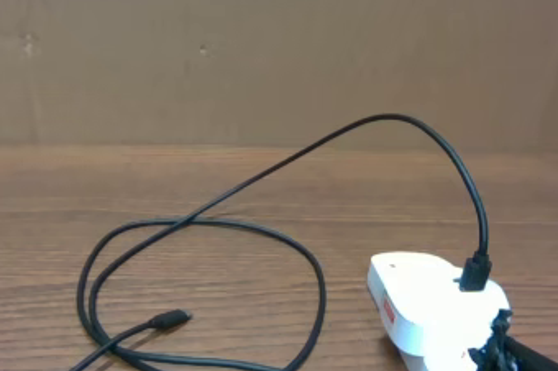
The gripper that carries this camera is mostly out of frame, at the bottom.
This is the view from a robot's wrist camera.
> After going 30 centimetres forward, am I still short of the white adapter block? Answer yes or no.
no
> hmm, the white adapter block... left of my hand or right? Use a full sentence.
From the hand's current position, the white adapter block is to the right.
